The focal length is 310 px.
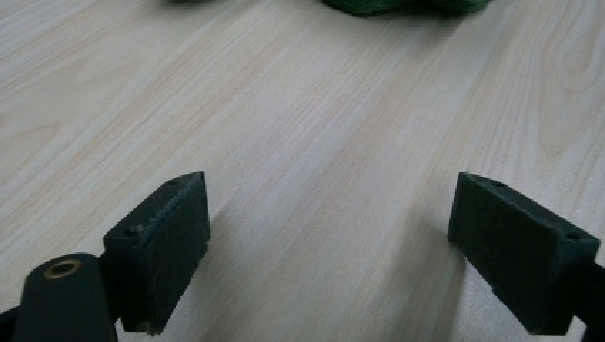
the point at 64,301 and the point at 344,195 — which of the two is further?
the point at 344,195

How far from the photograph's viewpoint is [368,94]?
0.434 ft

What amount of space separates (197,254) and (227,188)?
0.109 ft

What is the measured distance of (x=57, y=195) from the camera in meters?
0.11

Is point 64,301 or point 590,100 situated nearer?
point 64,301

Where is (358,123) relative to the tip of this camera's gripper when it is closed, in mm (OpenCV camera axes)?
(13, -27, 12)

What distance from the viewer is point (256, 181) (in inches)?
4.45

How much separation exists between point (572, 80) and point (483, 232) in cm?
11.1

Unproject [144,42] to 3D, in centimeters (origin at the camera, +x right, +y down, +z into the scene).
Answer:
(-7.6, -6.2, 14.8)

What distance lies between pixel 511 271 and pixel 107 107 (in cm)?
15.0

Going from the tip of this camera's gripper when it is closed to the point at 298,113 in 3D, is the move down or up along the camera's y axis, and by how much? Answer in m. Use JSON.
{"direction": "up", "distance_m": 0.031}

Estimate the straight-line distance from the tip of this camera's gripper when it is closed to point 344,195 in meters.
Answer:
0.006

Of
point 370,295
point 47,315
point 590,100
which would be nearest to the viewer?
point 47,315

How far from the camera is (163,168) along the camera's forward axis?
115mm

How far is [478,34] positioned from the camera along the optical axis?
0.493ft

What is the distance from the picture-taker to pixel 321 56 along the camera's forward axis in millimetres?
143

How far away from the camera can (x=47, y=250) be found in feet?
0.33

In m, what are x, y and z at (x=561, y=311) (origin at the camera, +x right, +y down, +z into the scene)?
(0.050, 0.027, 0.059)

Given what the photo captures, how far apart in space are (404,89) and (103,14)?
154mm

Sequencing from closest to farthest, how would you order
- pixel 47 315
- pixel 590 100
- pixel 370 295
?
pixel 47 315 → pixel 370 295 → pixel 590 100

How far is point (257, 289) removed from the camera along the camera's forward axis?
96 millimetres

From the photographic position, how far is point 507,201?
2.70 inches

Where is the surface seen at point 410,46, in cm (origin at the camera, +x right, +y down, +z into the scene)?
(5.1, -5.9, 14.6)

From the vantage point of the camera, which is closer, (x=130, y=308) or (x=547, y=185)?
(x=130, y=308)

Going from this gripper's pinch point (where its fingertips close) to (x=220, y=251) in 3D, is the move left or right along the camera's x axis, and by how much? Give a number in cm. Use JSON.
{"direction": "left", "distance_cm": 3.6}

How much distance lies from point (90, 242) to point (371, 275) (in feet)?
0.30
